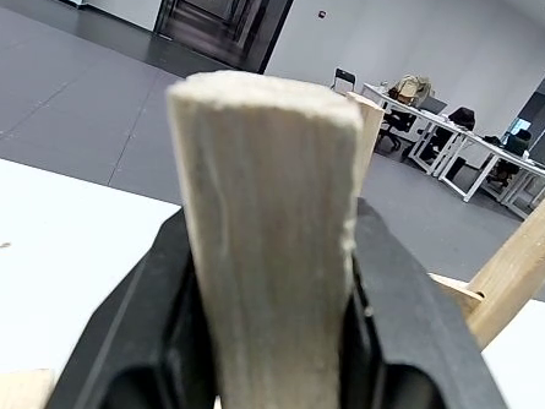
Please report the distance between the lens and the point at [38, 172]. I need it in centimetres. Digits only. 42.5
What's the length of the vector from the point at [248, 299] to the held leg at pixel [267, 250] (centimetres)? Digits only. 1.0
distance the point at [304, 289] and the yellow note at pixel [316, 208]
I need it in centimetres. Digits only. not visible
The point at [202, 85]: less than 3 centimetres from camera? no
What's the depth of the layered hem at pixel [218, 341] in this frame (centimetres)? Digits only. not in the image
